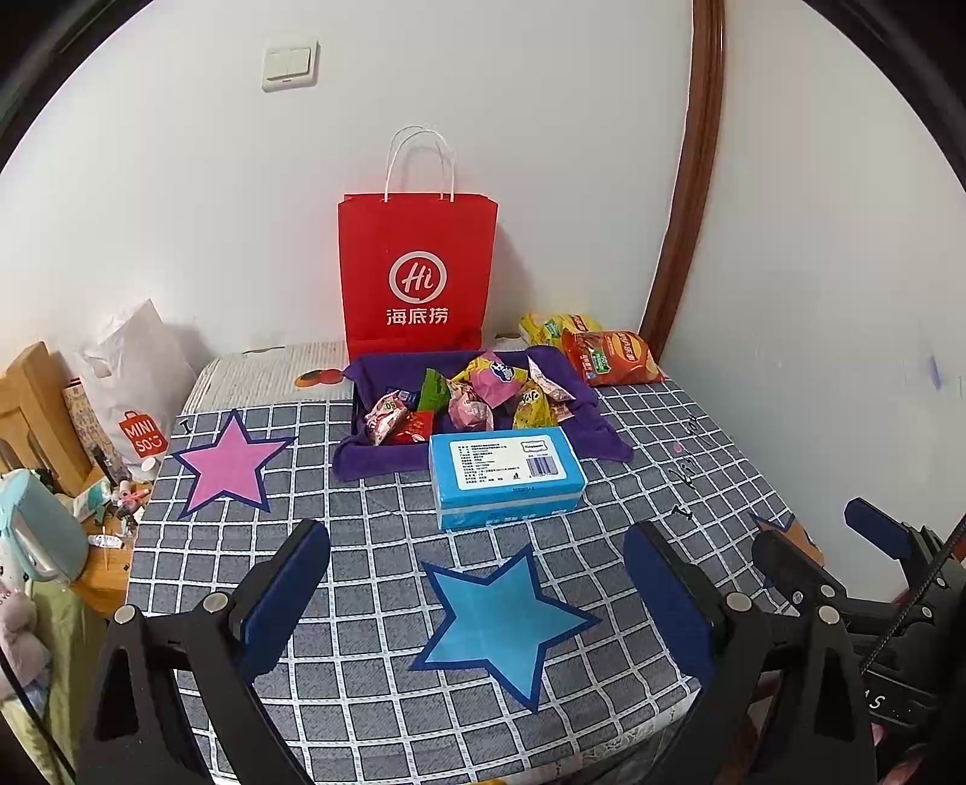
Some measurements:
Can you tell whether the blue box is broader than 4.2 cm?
yes
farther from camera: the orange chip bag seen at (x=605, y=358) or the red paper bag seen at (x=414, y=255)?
orange chip bag
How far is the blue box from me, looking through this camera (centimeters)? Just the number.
36.7
